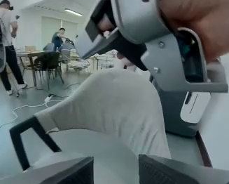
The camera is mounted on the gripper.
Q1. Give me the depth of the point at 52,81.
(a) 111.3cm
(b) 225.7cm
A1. b

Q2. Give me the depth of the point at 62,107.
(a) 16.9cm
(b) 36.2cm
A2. b

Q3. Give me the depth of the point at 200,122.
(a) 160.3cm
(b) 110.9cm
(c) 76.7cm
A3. b

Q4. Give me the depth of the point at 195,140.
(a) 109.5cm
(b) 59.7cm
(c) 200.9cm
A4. a

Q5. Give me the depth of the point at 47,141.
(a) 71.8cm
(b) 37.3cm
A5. b

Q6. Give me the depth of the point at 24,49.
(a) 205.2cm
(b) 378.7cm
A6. b

